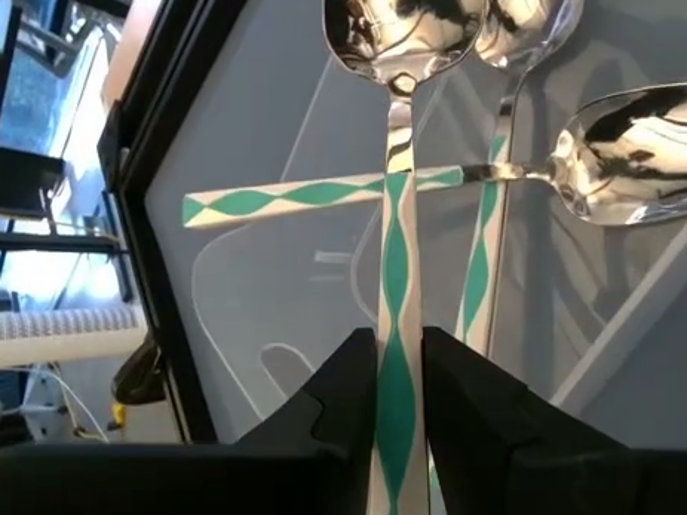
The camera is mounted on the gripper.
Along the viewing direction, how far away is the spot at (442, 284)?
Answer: 20.1 centimeters
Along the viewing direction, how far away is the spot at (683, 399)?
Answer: 14.1 centimeters
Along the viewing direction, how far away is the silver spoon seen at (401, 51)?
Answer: 12.1 centimeters
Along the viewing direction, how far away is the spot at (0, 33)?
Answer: 138.3 centimeters
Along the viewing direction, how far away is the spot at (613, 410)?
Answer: 15.5 centimeters
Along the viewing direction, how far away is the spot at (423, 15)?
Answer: 12.0 centimeters
